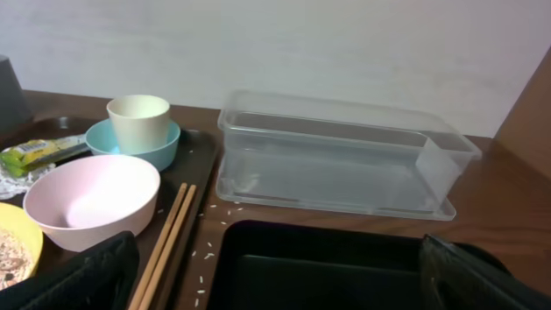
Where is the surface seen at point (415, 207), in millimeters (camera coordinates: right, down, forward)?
(187, 69, 378)

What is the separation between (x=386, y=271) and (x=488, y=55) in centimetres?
51.4

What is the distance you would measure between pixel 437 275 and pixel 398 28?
55.4 cm

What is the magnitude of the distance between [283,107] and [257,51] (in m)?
0.180

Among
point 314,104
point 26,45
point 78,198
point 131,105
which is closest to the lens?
point 78,198

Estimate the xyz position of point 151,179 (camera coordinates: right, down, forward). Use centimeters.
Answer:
(-13.6, 2.7, 31.2)

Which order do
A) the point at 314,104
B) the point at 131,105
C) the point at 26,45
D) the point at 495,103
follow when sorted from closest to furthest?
the point at 131,105 < the point at 314,104 < the point at 26,45 < the point at 495,103

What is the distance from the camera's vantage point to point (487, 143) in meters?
0.630

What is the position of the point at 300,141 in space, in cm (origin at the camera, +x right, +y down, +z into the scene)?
(2.7, -1.5, 31.5)

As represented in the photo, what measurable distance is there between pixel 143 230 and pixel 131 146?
0.112 metres

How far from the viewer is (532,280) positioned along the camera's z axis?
1.030ft

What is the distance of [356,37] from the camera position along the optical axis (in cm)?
53.8

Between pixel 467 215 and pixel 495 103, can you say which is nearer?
pixel 467 215

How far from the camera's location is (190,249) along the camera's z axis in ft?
0.957

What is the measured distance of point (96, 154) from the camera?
0.347 m

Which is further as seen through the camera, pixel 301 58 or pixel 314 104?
pixel 301 58

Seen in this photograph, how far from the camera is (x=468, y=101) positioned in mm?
609

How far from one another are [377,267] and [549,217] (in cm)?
32.2

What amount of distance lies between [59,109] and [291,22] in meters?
0.465

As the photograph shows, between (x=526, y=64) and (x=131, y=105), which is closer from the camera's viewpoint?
(x=131, y=105)

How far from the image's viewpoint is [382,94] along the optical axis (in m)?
0.599

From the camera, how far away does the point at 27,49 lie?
541mm

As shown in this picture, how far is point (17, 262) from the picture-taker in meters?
0.246
